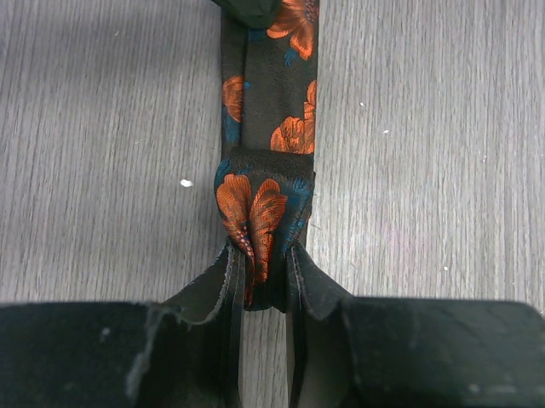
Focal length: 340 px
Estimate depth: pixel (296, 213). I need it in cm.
12.0
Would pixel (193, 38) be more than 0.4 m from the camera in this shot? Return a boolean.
false
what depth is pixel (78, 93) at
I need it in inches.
6.2
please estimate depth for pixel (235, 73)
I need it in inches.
6.3
